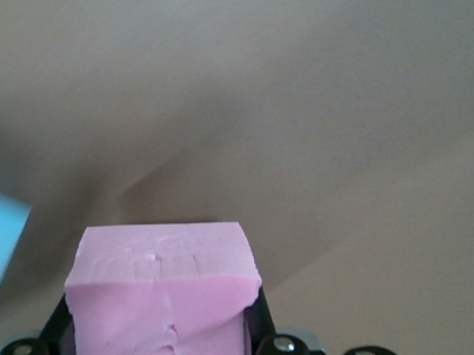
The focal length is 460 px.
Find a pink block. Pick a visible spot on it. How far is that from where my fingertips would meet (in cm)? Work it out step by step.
Where the fingertips would meet: pixel (164, 303), depth ≈ 16.4 cm
Pink block: pixel (159, 294), depth ≈ 13.1 cm
Ahead = object depth - fingertip depth = 13.1 - 16.4 = -3.3 cm
Right of the fingertips ≈ 0.1 cm
Down from the fingertips ≈ -1.5 cm
Straight-line distance = √(ahead² + right² + down²) = √((-3.3)² + 0.1² + (-1.5)²) = 3.6 cm
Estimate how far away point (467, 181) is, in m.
0.24
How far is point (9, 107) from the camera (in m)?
0.20
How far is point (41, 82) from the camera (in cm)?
19.7
